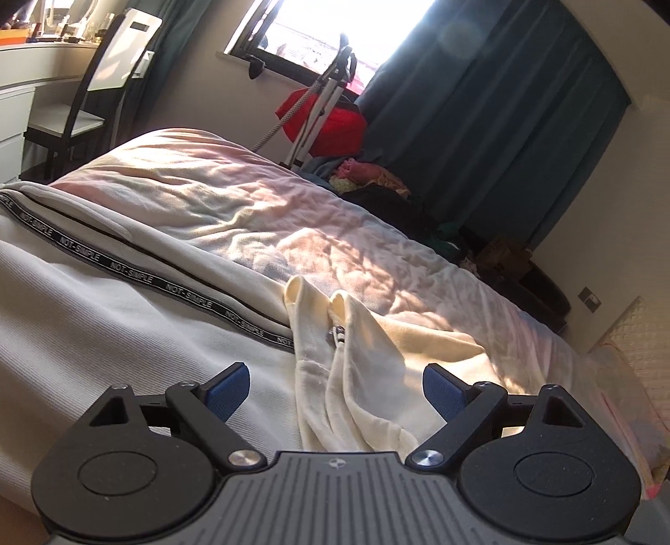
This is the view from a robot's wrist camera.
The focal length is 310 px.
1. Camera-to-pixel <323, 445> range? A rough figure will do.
0.2 metres
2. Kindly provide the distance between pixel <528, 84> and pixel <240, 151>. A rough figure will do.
1.8 metres
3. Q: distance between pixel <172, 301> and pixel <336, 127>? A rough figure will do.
1.3 metres
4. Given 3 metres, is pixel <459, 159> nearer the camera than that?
Yes
